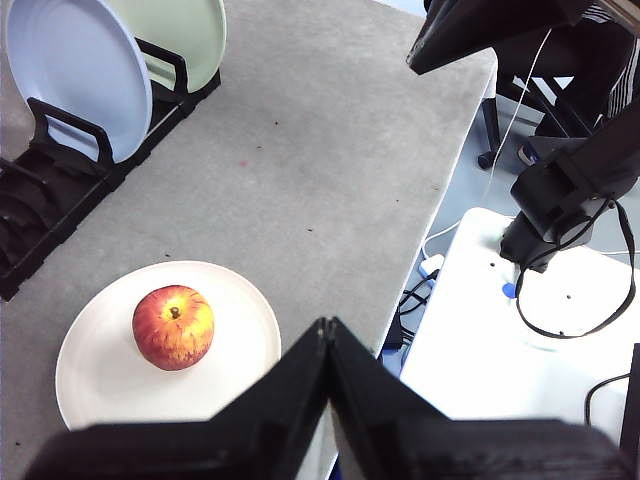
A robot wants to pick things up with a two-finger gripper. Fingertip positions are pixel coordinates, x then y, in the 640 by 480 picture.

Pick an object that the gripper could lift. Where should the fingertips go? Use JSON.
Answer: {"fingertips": [[128, 351], [220, 307]]}

